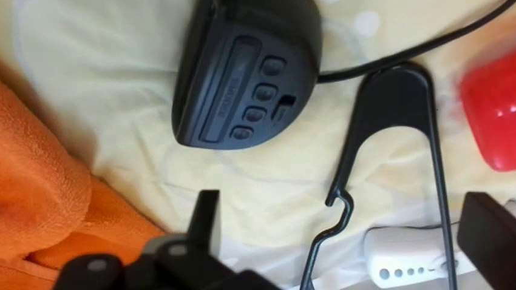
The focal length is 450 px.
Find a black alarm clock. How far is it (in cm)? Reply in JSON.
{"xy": [252, 74], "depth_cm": 20.6}
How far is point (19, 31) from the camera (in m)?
0.224
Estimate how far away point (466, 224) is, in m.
0.156
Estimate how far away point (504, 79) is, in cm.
21.1
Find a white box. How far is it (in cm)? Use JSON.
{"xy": [410, 256], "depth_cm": 35.7}
